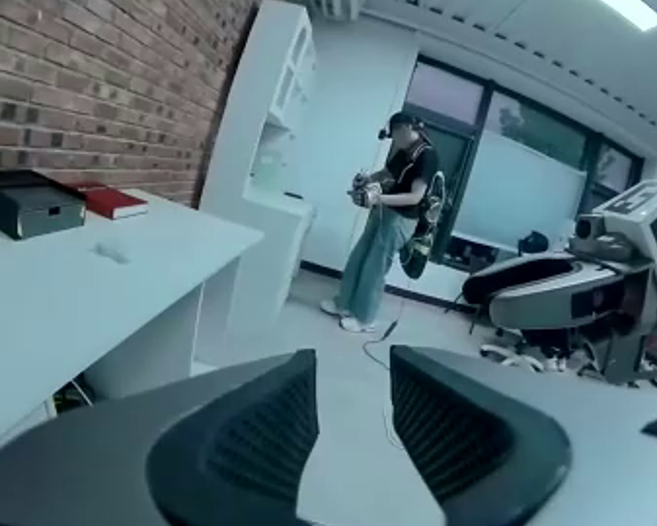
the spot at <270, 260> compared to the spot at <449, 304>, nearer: The spot at <270, 260>.
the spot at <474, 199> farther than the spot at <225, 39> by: 184 cm.
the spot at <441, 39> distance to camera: 230 cm.
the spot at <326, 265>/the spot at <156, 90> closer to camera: The spot at <156, 90>.
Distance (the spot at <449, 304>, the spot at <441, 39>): 285 cm.
